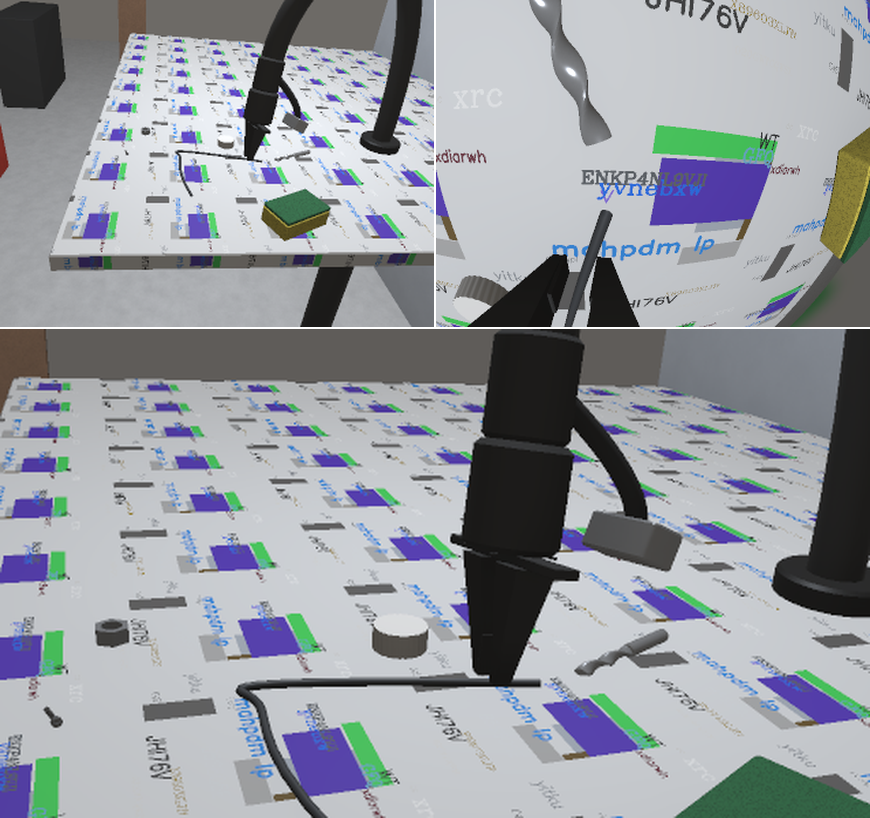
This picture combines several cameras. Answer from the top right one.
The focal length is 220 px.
[request] Work out how far the sponge at pixel (860, 191) is from the camera's viewpoint.
[reply] roughly 10.1 cm
[request] Depth reading at the surface at (711, 230)?
[reply] roughly 10.6 cm
[request] Determine the distance from the cap at pixel (477, 296) to the sponge at pixel (860, 191).
[reply] roughly 23.2 cm
[request] How far does the cap at pixel (477, 296) lie from the point of view of this shot?
[reply] roughly 7.2 cm
[request] From where this photo was taken, how far away is the surface at (697, 238)?
[reply] roughly 10.6 cm
[request] how much farther is the surface at (814, 192) compared to the surface at (828, 108)
[reply] roughly 2.3 cm
[request] Compare the surface at (488, 138) with the surface at (852, 57): which one is closer to the camera?
[reply] the surface at (488, 138)
[request] How far is the surface at (772, 129) from me, looking through this camera?
[reply] roughly 9.3 cm
